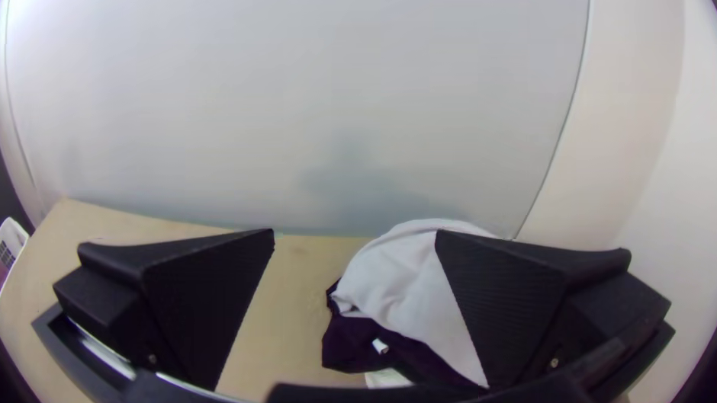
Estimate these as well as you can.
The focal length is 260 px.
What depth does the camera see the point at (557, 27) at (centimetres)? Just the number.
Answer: 31.9
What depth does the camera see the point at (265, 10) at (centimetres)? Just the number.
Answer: 29.7
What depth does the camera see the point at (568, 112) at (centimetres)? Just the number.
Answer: 44.4
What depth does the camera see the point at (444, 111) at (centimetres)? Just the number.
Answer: 43.1
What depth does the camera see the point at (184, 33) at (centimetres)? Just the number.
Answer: 29.4
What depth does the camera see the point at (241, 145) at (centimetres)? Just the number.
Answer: 43.7
